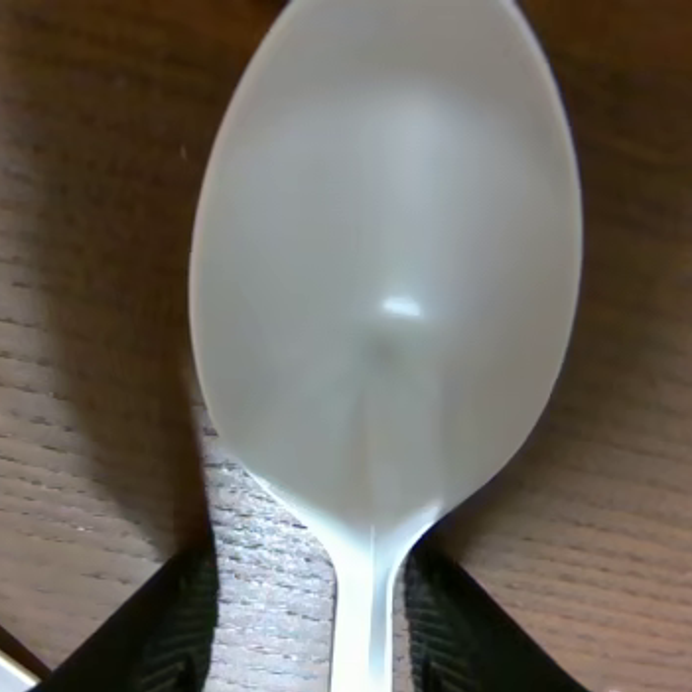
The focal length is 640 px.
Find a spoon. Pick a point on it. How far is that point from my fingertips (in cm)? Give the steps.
Where the fingertips would meet: at (296, 582), depth ≈ 9.5 cm
Spoon: at (383, 278), depth ≈ 6.6 cm
Forward = object depth - fingertip depth = 6.6 - 9.5 = -2.9 cm
Right of the fingertips ≈ 0.9 cm
Down from the fingertips ≈ -4.2 cm
Straight-line distance = √(forward² + right² + down²) = √((-2.9)² + 0.9² + (-4.2)²) = 5.2 cm
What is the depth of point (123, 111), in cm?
6.3
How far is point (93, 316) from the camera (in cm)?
7.4
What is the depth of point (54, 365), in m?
0.078
